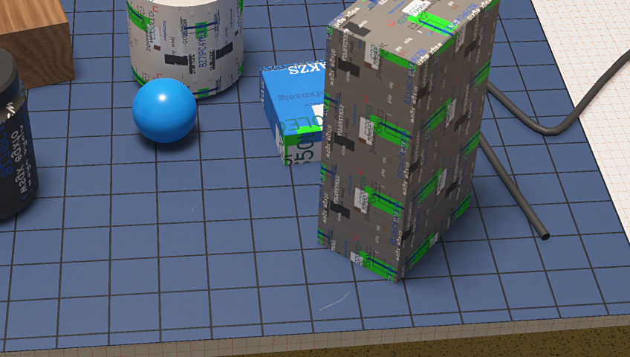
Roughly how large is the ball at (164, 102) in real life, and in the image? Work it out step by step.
Real size ≈ 4.2 cm
Edge pixels: (164, 78), (164, 142)
Size in the image = 142 - 78 = 64 px
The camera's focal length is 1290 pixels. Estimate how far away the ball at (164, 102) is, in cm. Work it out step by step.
Distance from the camera = focal length × real size / size in the image = 1290 × 4.2 / 64 = 84.7 cm
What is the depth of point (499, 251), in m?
0.80
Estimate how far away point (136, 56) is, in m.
0.89
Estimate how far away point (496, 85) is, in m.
0.92
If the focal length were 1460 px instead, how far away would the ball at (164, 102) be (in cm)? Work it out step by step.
Distance from the camera = focal length × real size / size in the image = 1460 × 4.2 / 64 = 95.8 cm
